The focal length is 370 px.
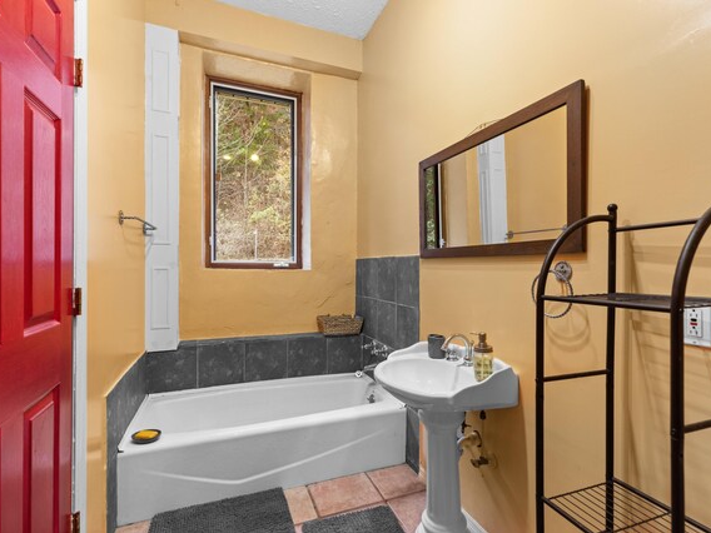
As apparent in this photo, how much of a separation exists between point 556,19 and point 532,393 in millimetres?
1308

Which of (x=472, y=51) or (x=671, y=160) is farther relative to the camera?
(x=472, y=51)

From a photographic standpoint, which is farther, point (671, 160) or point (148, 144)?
point (148, 144)

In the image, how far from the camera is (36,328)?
42.2 inches

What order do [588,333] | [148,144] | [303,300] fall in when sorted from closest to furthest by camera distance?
[588,333]
[148,144]
[303,300]

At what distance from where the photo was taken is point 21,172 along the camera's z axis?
0.99 metres

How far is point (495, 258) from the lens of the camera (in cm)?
152

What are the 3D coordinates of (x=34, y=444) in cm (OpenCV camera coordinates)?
(-88, 49, 105)

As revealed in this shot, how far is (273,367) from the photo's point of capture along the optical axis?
106 inches

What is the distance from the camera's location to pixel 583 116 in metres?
1.15

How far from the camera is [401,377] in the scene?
166cm

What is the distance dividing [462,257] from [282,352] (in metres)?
1.58

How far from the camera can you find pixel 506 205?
1.48 metres

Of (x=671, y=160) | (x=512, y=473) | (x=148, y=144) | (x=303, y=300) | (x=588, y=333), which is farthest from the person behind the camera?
(x=303, y=300)

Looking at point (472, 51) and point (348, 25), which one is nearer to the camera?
point (472, 51)

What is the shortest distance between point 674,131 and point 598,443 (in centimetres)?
90

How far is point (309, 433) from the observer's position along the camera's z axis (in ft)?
6.58

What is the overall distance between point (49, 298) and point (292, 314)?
1.76 m

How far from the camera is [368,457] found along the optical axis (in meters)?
2.13

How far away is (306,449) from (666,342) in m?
1.71

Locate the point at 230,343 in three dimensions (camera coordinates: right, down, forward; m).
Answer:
(-0.86, 0.53, 2.60)

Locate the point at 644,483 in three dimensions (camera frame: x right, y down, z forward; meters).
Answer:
(0.79, 0.60, 1.00)

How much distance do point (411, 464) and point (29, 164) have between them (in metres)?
2.17
